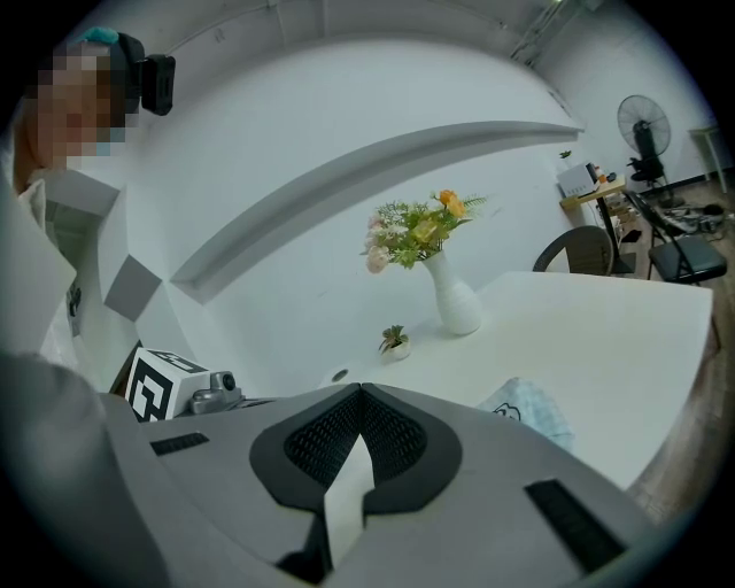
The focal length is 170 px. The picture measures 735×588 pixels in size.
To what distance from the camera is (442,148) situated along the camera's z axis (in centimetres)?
75.6

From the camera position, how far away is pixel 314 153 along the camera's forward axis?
1.822 feet

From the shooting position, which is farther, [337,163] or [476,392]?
[337,163]

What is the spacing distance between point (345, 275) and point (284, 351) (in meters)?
0.445

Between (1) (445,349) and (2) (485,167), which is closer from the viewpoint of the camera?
(1) (445,349)

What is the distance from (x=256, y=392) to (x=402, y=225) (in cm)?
96.2

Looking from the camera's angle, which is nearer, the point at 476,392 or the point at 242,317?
the point at 476,392

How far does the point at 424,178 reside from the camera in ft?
2.459

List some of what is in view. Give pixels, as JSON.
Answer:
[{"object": "pouch", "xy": [530, 412]}]

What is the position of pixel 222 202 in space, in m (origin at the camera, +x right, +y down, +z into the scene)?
(-0.566, -0.381, 0.525)

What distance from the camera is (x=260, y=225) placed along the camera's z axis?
0.680 m

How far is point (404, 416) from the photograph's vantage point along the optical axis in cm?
6.6

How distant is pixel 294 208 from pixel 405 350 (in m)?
0.739

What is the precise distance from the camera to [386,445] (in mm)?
73

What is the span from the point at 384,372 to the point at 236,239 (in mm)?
815

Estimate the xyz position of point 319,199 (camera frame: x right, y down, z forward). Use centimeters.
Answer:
(-20.0, -44.8, 71.0)

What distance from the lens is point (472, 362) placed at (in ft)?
0.914

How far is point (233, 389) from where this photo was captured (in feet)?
0.463
